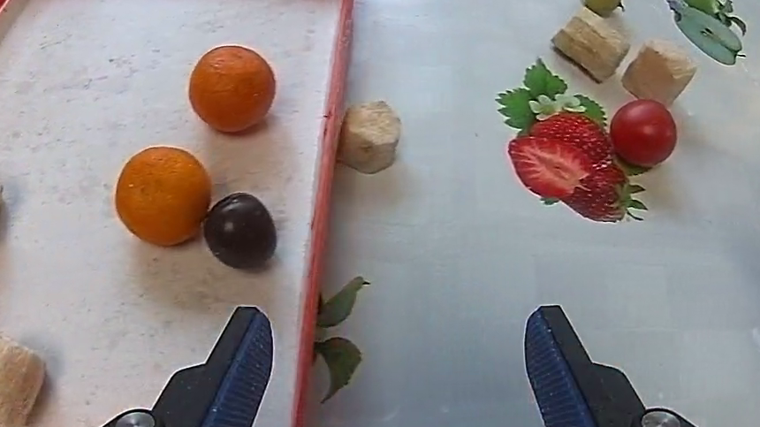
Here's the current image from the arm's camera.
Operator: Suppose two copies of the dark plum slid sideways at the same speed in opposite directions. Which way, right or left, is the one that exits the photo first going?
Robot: left
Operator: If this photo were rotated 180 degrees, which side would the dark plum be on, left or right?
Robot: right
